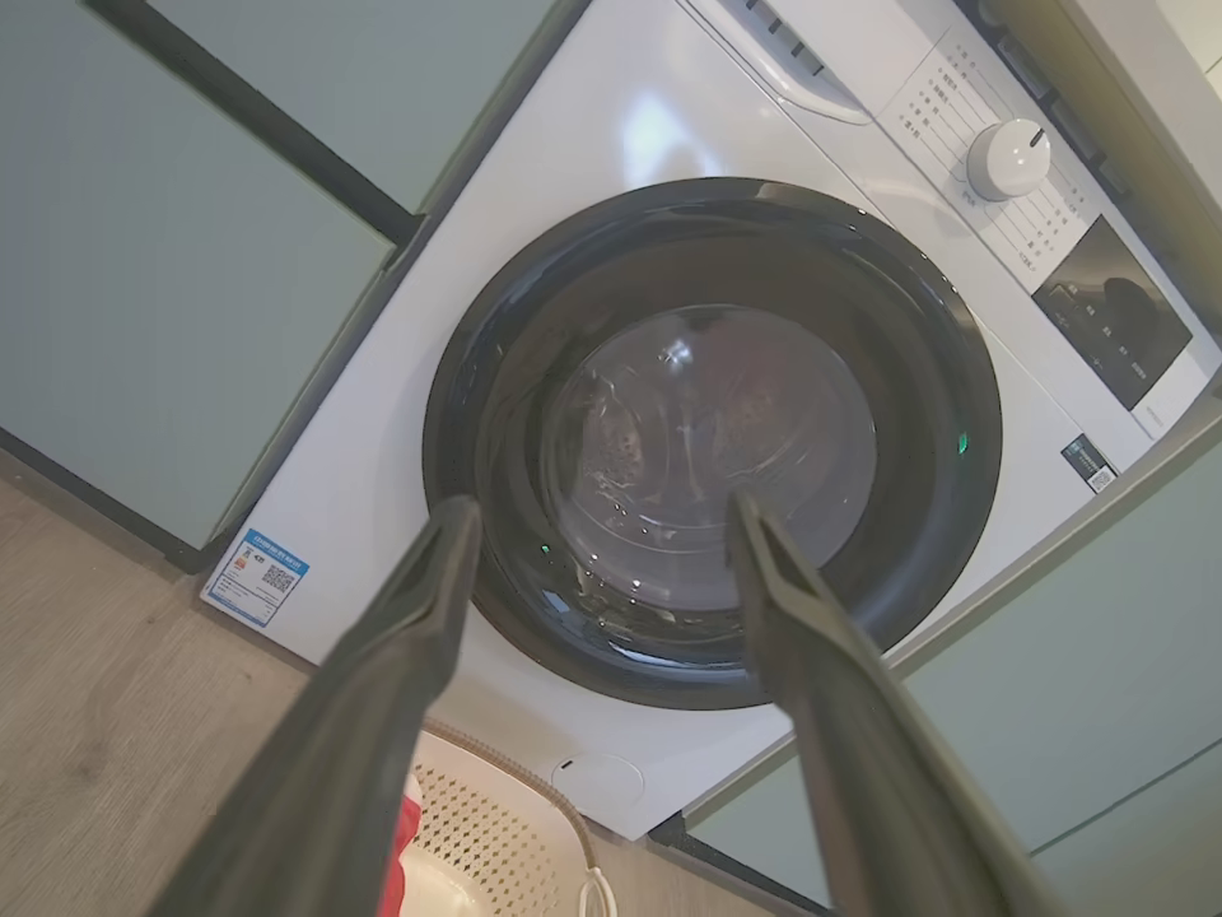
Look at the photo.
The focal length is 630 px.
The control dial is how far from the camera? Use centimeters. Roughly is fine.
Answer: The camera is 44 centimeters from the control dial.
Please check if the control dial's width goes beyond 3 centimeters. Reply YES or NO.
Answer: YES
